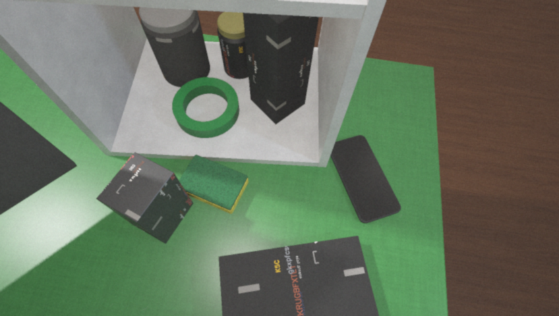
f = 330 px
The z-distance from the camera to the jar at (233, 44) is 53.2 cm.
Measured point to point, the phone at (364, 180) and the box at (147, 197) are 33.0 cm apart.
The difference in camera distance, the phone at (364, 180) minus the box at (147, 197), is 14.1 cm.
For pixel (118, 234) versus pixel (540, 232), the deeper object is pixel (540, 232).
